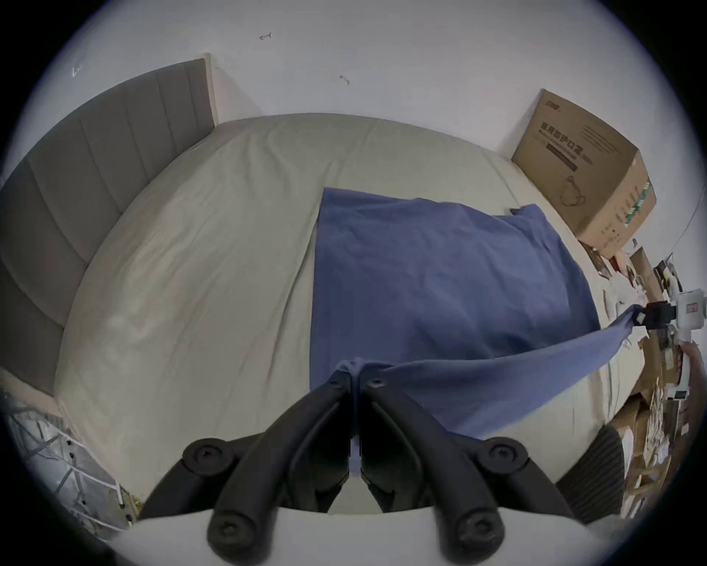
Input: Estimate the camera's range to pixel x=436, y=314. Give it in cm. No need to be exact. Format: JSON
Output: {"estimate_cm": 24}
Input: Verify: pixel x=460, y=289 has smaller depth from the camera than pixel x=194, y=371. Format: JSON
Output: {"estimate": false}
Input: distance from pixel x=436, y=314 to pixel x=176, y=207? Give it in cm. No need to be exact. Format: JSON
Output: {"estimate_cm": 50}
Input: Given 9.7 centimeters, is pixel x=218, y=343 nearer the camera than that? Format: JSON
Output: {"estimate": false}
